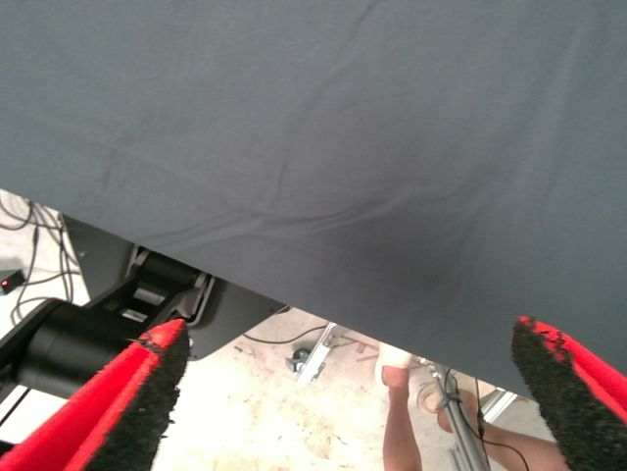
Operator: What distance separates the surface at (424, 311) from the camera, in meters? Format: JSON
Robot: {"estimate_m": 0.326}
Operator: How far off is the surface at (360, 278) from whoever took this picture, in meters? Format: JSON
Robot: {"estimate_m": 0.314}
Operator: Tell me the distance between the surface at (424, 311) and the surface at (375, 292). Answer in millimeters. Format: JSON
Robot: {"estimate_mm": 48}
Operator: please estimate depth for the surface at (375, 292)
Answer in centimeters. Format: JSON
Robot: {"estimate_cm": 31.9}
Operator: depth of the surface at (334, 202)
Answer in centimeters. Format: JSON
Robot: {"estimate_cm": 28.5}
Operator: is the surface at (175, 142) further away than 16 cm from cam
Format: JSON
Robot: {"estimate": true}
